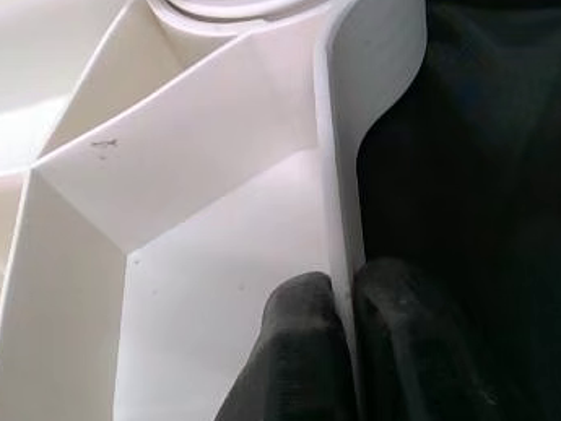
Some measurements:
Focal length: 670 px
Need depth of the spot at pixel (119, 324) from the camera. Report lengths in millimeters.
140mm
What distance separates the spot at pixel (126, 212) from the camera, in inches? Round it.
6in
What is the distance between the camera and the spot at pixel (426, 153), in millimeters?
138mm
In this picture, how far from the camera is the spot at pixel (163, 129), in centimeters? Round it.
14cm
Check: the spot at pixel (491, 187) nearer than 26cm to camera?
yes
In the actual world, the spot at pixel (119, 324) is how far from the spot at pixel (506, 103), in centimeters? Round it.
9cm
